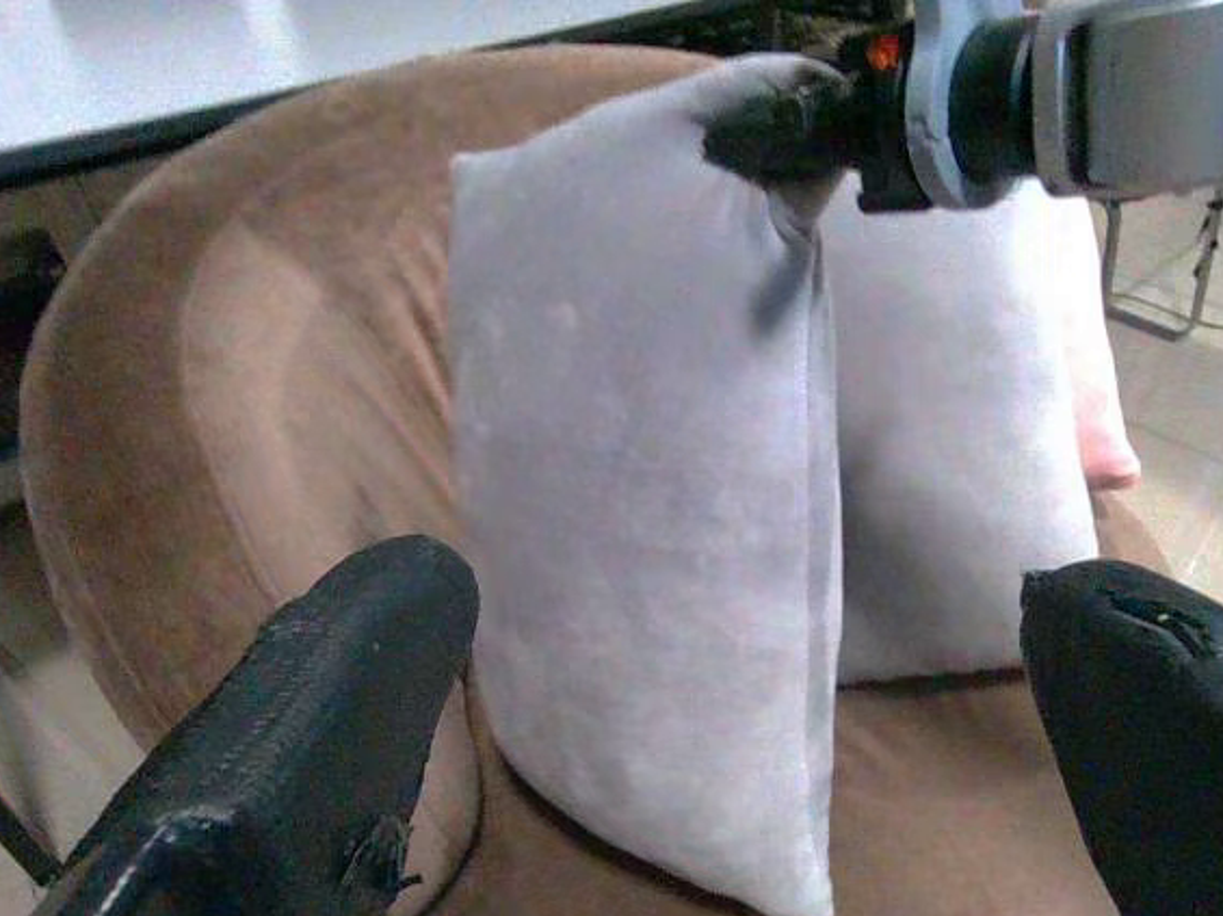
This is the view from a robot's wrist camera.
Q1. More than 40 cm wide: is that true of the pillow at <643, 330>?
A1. no

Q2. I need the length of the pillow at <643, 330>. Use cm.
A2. I'd say 39.1 cm.

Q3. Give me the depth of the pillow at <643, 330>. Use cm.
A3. Looks like 39.8 cm.

